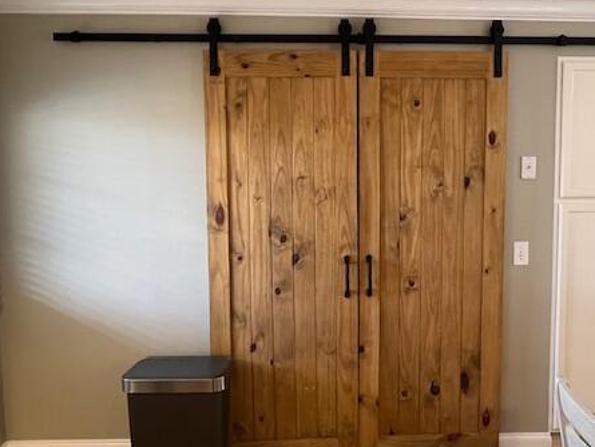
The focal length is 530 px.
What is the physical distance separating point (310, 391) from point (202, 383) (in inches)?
24.0

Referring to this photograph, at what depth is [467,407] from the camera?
2.80 metres

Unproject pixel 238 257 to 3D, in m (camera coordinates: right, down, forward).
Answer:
(-0.30, 0.18, 2.79)

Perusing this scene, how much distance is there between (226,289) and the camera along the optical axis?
2785 mm

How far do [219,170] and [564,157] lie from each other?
5.91ft

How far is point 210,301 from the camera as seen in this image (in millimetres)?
2805

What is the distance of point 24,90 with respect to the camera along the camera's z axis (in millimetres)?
2809

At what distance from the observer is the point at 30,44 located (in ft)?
9.16

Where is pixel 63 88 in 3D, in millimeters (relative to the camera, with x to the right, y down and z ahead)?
(-1163, -673, 2795)

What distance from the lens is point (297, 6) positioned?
2.68 meters

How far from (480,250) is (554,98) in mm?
889

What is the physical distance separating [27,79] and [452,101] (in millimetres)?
2148

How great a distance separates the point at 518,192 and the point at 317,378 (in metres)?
1.45

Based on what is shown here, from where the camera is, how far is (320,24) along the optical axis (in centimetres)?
271

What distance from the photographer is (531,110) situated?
106 inches

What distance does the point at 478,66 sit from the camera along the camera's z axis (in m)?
2.66

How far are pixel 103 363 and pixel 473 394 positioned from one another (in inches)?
77.2

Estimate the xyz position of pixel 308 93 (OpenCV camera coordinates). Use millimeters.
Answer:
(57, -662, 2710)
